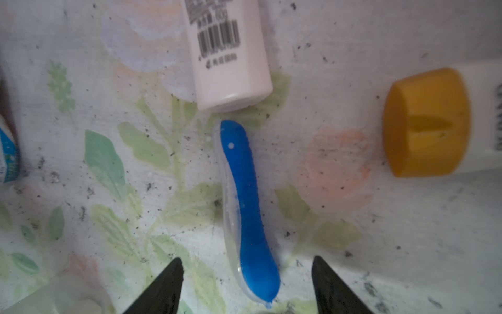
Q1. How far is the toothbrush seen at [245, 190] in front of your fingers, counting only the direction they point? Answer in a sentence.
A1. For the fingertips to be even with the toothbrush seen at [245, 190], the arm must advance 0.019m.

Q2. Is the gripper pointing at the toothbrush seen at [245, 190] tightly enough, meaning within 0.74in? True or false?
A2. false

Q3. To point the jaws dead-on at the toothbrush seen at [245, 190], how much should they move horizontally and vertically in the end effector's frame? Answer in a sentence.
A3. In the end effector's frame, pointing the fingers straight at the toothbrush seen at [245, 190] calls for a shift of 0.001m to the left and 0.031m up.

